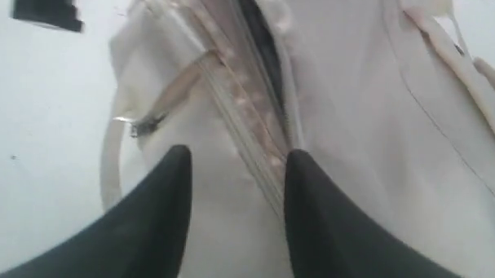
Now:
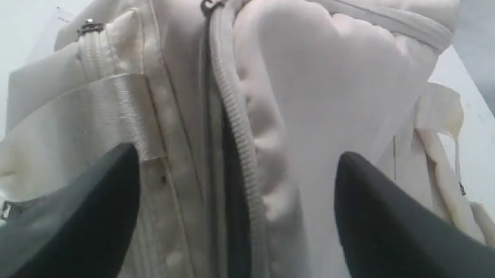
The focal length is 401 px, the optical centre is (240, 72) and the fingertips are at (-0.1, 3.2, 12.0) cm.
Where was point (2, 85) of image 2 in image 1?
[104, 58]
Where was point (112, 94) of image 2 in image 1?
[173, 21]
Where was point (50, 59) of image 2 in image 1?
[131, 17]
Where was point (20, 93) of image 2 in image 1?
[120, 47]
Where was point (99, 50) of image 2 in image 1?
out of view
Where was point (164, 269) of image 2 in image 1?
[237, 106]
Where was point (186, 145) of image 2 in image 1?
[226, 38]
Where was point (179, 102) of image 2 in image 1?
[214, 16]
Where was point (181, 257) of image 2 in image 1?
[245, 100]
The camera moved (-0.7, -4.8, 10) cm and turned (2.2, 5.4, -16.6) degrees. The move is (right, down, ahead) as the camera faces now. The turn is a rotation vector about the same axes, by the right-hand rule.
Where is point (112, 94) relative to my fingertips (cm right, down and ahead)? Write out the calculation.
In image 1: (173, 21)
Lens distortion: small
Corrected for the turn = (173, 21) rotated by (-2.2, -5.4, 16.6) degrees = (150, 13)
Parallax in y = 13 - 94 = -81 px
Pixels from centre = 13 - 72 = -59 px
Depth = (focal length × move down - pixels from centre × move ahead) / parallax = (401 × (-4.8) - (-59) × 10) / (-81) = (-1924.8 - (-590)) / (-81) = -1334.8 / (-81) = 16.5 cm
Right of the camera = (x - centre x) × depth / focal length = (112 - 240) × 16.5 / 401 = -5.3 cm
Down from the camera = (y - centre y) × depth / focal length = (94 - 72) × 16.5 / 401 = 0.9 cm
Offset = (right, down, depth) - fingertips = (-5.3, 0.9, 16.5) - (-0.1, 3.2, 12.0) = (-5.2, -2.3, 4.5) cm
Between the fingers? no
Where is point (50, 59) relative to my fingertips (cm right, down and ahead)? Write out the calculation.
In image 1: (131, 17)
Lens distortion: small
Corrected for the turn = (131, 17) rotated by (-2.2, -5.4, 16.6) degrees = (109, -4)
Parallax in y = -4 - 59 = -63 px
Pixels from centre = -4 - 72 = -76 px
Depth = (focal length × move down - pixels from centre × move ahead) / parallax = (401 × (-4.8) - (-76) × 10) / (-63) = (-1924.8 - (-760)) / (-63) = -1164.8 / (-63) = 18.5 cm
Right of the camera = (x - centre x) × depth / focal length = (50 - 240) × 18.5 / 401 = -8.8 cm
Down from the camera = (y - centre y) × depth / focal length = (59 - 72) × 18.5 / 401 = -0.6 cm
Offset = (right, down, depth) - fingertips = (-8.8, -0.6, 18.5) - (-0.1, 3.2, 12.0) = (-8.7, -3.8, 6.5) cm
Between the fingers? no
